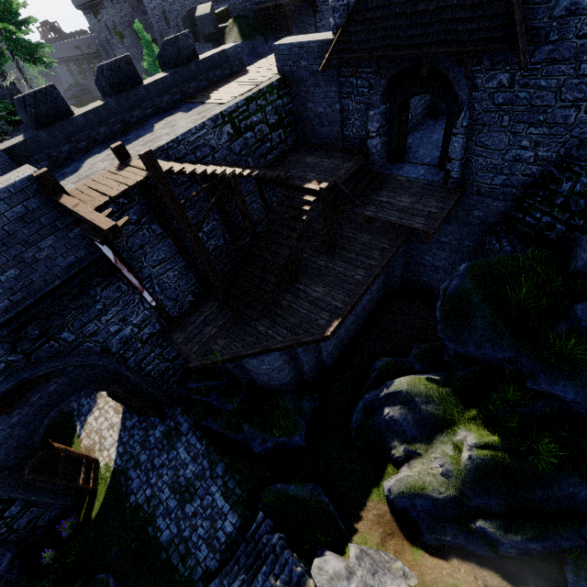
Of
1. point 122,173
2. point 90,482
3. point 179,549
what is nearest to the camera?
point 122,173

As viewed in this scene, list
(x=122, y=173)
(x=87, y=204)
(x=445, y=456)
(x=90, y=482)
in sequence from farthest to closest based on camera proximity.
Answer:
1. (x=90, y=482)
2. (x=445, y=456)
3. (x=122, y=173)
4. (x=87, y=204)

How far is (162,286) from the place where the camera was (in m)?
11.7

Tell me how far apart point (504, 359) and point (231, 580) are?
1069 cm

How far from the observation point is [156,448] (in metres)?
13.3

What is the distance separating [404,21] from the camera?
8.59 metres

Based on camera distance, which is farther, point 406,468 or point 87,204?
point 406,468

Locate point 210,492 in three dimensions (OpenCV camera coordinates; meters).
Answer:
(-3.20, 7.69, 11.31)

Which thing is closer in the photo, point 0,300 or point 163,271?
point 0,300

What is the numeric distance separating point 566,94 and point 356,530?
14.1 metres

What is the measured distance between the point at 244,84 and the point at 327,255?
810cm

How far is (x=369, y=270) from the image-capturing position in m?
12.4

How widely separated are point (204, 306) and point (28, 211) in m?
6.70

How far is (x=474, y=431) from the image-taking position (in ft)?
28.3

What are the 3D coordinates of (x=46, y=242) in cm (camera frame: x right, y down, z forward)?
(-668, -138, 793)

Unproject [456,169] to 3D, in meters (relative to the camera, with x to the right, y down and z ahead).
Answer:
(5.89, -4.50, 10.62)

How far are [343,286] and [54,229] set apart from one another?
958cm

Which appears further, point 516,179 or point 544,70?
point 516,179

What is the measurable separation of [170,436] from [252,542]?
238 inches

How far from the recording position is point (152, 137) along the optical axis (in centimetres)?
1047

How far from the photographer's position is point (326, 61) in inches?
405

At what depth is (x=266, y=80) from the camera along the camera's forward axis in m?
12.3

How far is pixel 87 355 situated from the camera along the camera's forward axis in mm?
10320
